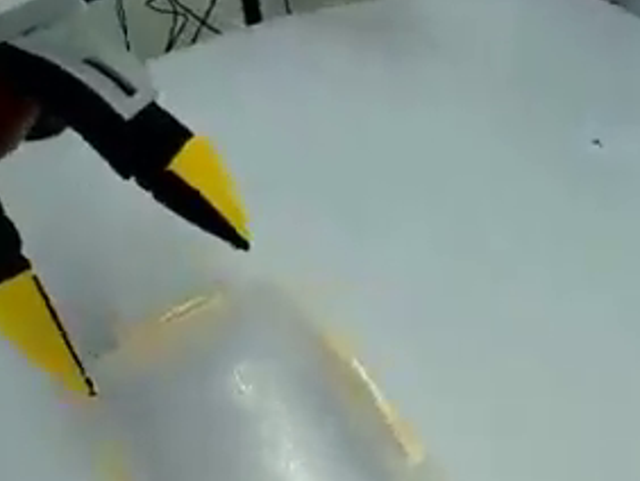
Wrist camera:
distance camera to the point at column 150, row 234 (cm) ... 36.1
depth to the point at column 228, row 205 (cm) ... 19.0
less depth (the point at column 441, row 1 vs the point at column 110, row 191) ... point at column 110, row 191
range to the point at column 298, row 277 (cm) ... 31.9
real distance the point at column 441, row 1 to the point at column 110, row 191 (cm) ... 62.8
